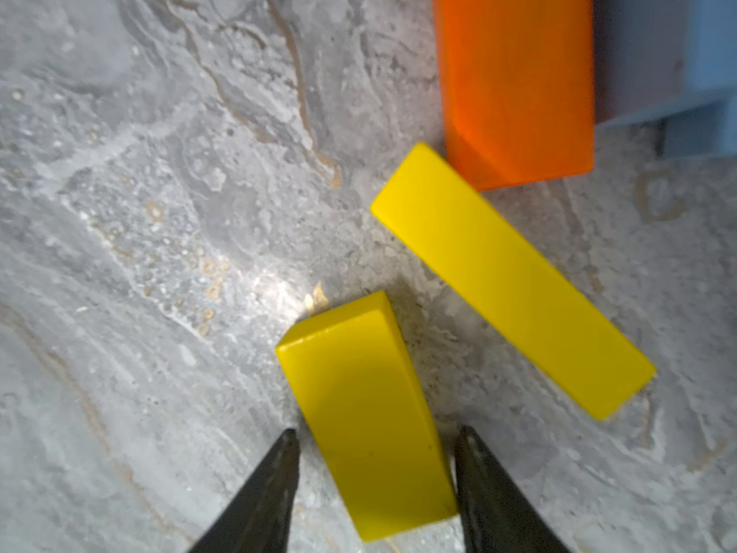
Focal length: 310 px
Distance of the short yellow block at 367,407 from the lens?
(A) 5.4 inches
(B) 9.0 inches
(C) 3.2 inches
C
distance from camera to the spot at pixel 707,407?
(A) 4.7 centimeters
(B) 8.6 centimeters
B
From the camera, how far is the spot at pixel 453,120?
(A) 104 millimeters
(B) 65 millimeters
B
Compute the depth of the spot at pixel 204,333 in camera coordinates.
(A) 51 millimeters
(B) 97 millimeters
B
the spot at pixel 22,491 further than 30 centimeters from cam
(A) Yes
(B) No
B
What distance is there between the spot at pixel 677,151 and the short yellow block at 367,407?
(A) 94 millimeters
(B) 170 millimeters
A
